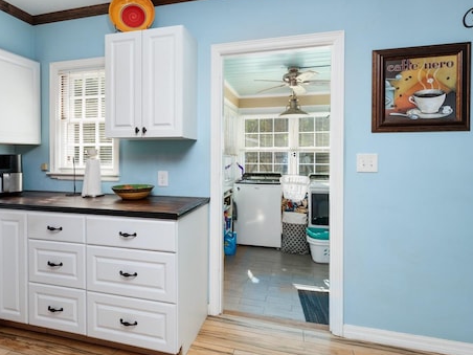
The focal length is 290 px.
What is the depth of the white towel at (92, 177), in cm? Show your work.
Endpoints: (92, 158), (91, 197)
Real size ≈ 31.0 cm
Size in pixels = √((92 − 91)² + (197 − 158)²) = 39 px
Depth = focal length × real size / size in pixels = 290 × 31.0 / 39 = 230.5 cm
